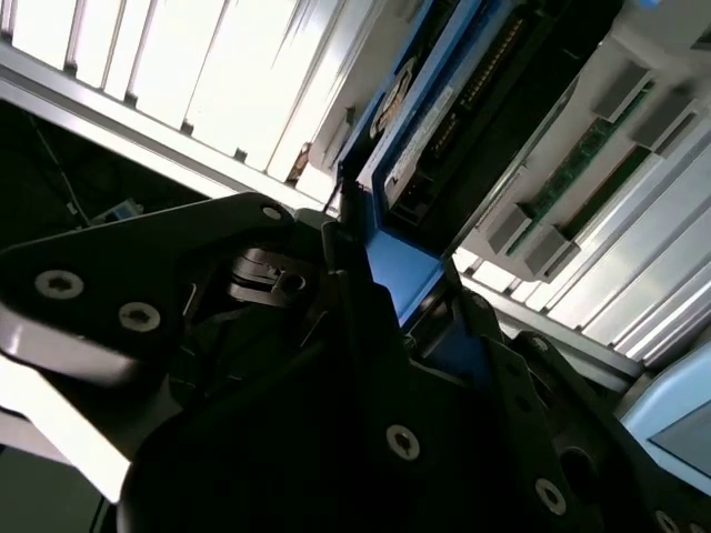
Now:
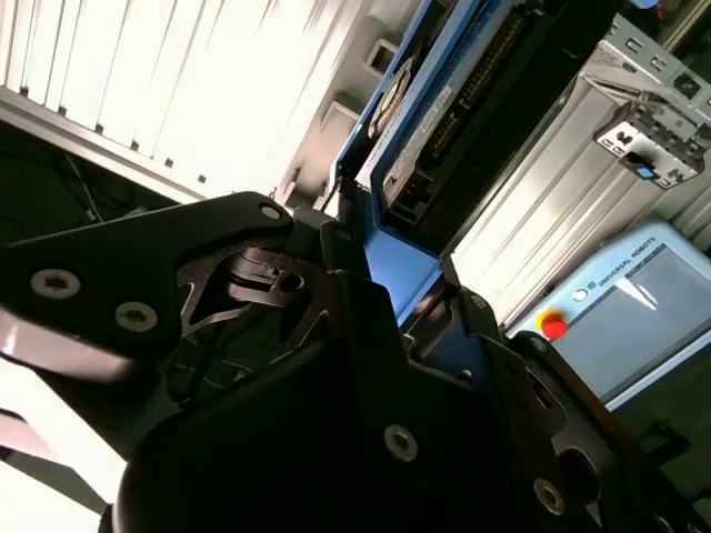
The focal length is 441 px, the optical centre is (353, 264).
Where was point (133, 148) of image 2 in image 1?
[71, 72]
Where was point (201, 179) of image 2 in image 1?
[188, 128]
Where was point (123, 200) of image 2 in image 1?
[110, 191]
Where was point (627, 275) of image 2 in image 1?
out of view
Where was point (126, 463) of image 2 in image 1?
on the gripper
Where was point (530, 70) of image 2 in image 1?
moved
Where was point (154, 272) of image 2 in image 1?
on the gripper
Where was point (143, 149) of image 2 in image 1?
[87, 73]
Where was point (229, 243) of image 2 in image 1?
on the gripper
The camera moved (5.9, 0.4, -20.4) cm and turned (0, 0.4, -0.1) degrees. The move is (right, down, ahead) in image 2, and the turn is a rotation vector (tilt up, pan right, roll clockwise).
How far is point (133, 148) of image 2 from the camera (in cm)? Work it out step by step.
In image 1: (71, 72)
Lens distortion: small
With the camera's turn undone = (71, 72) rotated by (0, -0.4, 0.1) degrees = (67, 71)
Disparity in y = 71 − 148 = -77 px
Pixels from centre = 71 − 264 = -193 px
Depth = (focal length × move down − pixels from centre × move ahead) / disparity = (441 × 0.4 − (-193) × (-20.4)) / (-77) = (176.4 − 3937.2) / (-77) = -3760.8 / (-77) = 48.8 cm
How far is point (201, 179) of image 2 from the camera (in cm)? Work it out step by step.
In image 1: (188, 128)
Lens distortion: small
With the camera's turn undone = (188, 128) rotated by (0, -0.4, 0.1) degrees = (185, 127)
Disparity in y = 127 − 179 = -52 px
Pixels from centre = 127 − 264 = -137 px
Depth = (focal length × move down − pixels from centre × move ahead) / disparity = (441 × 0.4 − (-137) × (-20.4)) / (-52) = (176.4 − 2794.8) / (-52) = -2618.4 / (-52) = 50.4 cm
